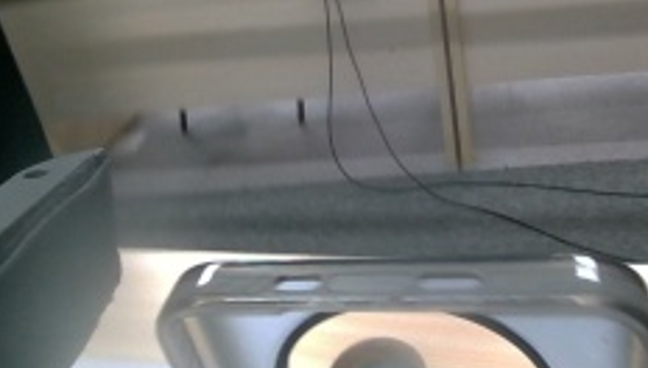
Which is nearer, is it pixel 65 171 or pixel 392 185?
pixel 65 171

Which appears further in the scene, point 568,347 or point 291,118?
point 291,118

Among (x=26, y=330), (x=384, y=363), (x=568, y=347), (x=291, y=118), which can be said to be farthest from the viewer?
(x=291, y=118)

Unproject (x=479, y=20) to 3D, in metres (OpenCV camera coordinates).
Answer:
(0.340, -0.358, 1.288)

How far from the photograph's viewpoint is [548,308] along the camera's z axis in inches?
3.48

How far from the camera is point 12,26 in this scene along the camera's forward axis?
1.562 metres

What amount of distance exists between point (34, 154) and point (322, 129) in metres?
0.825

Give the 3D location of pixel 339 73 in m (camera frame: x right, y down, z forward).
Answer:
(0.038, -0.265, 1.435)

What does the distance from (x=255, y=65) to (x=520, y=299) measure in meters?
1.429

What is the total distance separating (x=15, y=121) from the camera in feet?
4.209

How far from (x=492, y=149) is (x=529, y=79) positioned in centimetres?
27.9

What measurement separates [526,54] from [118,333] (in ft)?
3.819

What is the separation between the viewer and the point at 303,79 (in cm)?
146.4

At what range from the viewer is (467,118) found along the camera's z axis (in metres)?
1.454

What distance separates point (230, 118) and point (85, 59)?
0.593 m

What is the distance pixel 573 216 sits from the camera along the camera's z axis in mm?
1328

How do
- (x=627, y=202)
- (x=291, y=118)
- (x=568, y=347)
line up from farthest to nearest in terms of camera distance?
(x=291, y=118)
(x=627, y=202)
(x=568, y=347)

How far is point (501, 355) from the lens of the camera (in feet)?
0.972

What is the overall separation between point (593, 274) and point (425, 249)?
128.9 cm

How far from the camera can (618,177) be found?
54.94 inches

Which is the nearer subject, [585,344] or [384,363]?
[585,344]

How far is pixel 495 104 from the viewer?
1746 millimetres

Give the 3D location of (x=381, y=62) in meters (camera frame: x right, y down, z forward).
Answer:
(0.135, -0.285, 1.398)
